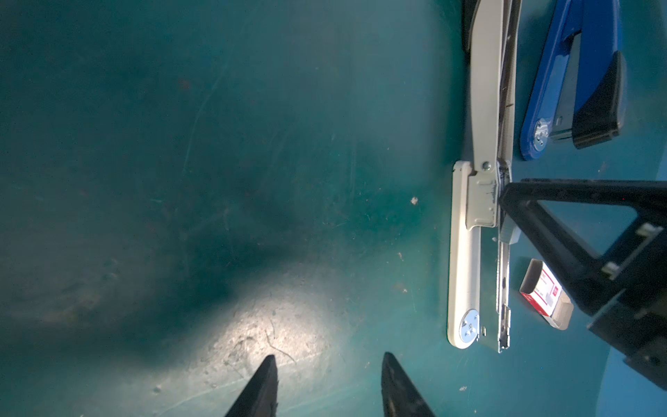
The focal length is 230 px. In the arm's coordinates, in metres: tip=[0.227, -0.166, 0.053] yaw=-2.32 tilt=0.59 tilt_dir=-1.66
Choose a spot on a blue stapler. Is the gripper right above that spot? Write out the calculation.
Blue stapler: at (577, 96)
Spot straight below the gripper: (288, 314)
Offset right in the image ≈ 0.240 m
Offset up in the image ≈ 0.141 m
Image right, in the arm's axes = (cos(yaw), sin(yaw)) = (cos(-2.32), sin(-2.32)) = (-0.681, -0.732)
Image up, in the arm's axes = (-sin(yaw), cos(yaw)) = (0.732, -0.681)
Move = offset right · image right + offset up · image up = 0.240 · (-0.681, -0.732) + 0.141 · (0.732, -0.681) = (-0.060, -0.272) m
Goal = tip + move = (0.227, -0.166) + (-0.060, -0.272) = (0.167, -0.438) m
Length of the move = √((-0.060)² + (-0.272)²) = 0.279 m
Lined up (within 0.02 m)? 0.279 ≥ 0.02, so no
